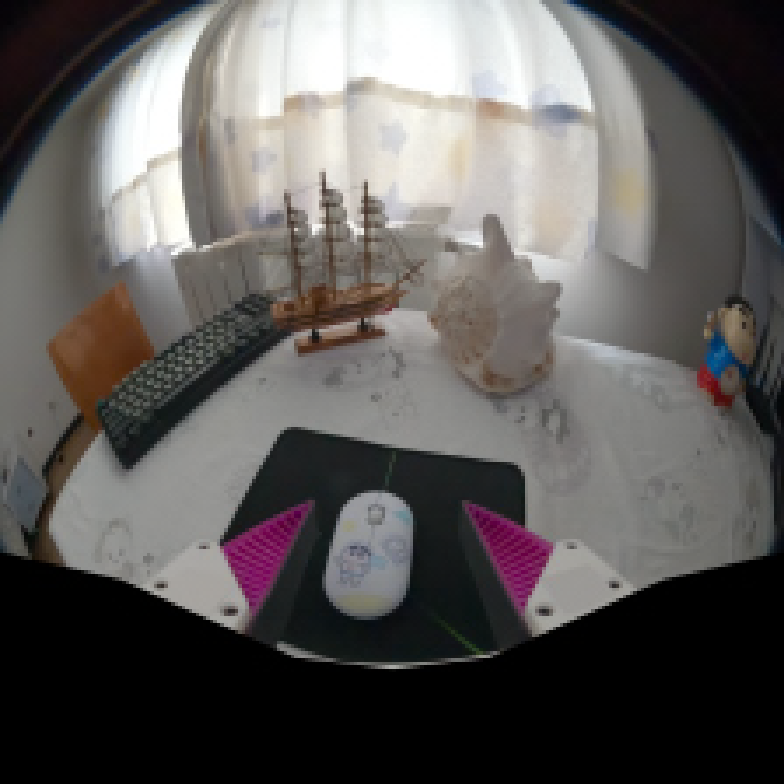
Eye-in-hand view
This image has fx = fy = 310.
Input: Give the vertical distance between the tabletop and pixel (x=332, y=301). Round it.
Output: Its height is 7 centimetres.
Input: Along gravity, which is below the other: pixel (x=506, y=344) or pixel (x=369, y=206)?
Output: It's pixel (x=506, y=344).
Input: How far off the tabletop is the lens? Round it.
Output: It's 24 centimetres up.
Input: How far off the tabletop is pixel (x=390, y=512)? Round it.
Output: Its height is 3 centimetres.
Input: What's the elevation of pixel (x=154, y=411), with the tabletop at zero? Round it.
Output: Its height is 3 centimetres.
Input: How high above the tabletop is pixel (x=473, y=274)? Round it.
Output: It's 12 centimetres up.
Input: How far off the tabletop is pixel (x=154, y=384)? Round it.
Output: It's 4 centimetres up.
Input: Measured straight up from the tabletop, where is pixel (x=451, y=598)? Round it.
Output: Its height is 0 centimetres.
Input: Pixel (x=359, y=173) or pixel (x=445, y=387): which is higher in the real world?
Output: It's pixel (x=359, y=173).
